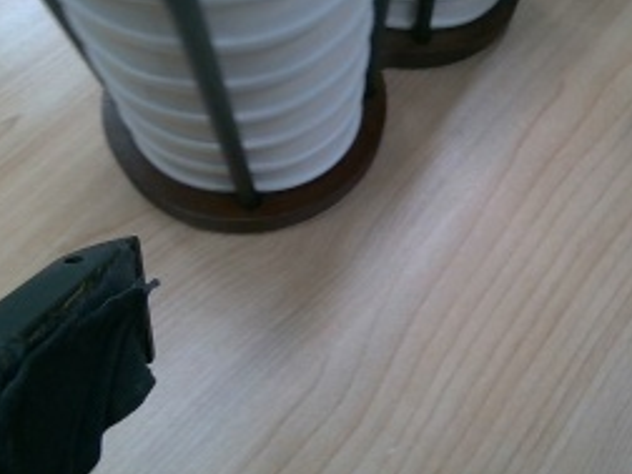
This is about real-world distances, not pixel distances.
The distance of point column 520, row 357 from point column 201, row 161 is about 12 cm.
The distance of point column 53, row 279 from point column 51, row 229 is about 14 cm.
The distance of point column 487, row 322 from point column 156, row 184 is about 13 cm.
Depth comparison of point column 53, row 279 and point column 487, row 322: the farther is point column 487, row 322.
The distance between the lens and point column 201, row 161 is 18 cm.
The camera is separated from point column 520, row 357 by 18 cm.
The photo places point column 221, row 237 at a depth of 20 cm.
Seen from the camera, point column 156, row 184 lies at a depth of 20 cm.
